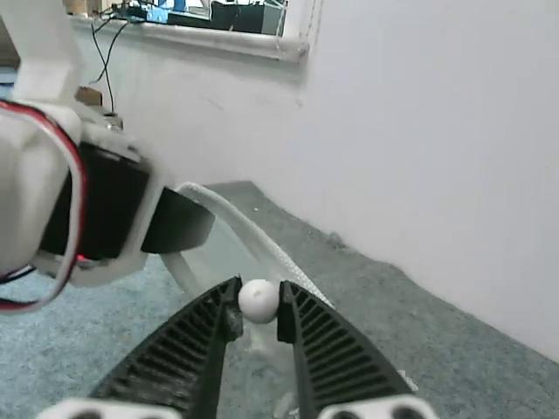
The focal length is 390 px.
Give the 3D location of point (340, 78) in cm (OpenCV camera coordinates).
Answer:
(7.4, -18.6, 55.5)

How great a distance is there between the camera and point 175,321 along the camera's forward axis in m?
0.100

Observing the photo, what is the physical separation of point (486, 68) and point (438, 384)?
317 mm

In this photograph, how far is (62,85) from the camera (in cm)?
11.4

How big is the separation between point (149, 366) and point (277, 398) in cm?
23.8

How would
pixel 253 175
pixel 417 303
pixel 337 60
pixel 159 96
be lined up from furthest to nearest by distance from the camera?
pixel 159 96, pixel 253 175, pixel 337 60, pixel 417 303

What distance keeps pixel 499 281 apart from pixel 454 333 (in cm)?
7.2

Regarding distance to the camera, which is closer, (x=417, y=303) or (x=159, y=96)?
(x=417, y=303)

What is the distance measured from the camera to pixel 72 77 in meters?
0.116

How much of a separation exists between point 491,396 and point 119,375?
34.9cm

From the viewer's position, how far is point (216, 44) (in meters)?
0.738

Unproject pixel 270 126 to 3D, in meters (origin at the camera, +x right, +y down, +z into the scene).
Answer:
(-0.030, -0.144, 0.675)

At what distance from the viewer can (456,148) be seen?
0.443 metres

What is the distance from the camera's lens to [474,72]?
423mm

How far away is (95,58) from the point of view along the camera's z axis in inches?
48.96

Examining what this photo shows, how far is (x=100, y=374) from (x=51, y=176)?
234mm

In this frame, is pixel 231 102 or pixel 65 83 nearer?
pixel 65 83

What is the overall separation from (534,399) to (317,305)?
1.105ft

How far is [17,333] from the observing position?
31.5 cm

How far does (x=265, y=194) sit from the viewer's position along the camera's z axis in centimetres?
68.5

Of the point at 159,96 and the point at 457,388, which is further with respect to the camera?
the point at 159,96

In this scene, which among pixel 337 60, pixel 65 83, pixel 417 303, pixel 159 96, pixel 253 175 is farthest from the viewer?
pixel 159 96

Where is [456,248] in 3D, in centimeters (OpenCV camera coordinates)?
(19.1, 4.3, 44.8)
